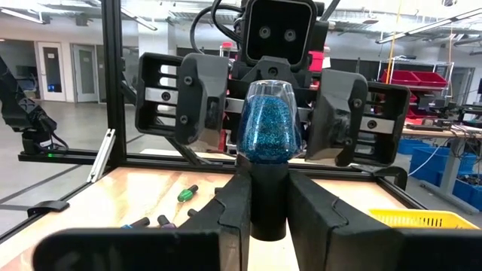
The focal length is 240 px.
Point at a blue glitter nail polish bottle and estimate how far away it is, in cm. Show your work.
Position in the image: (268, 135)
Endpoints: (240, 121), (298, 121)
Size in the image = 298 − 240 = 58 px
True size ≈ 2.3 cm
Depth = focal length × true size ÷ size in the image = 240 × 2.3 ÷ 58 = 9.5 cm
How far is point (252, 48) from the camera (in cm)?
19.5
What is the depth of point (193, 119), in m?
0.153
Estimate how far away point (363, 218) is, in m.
0.062
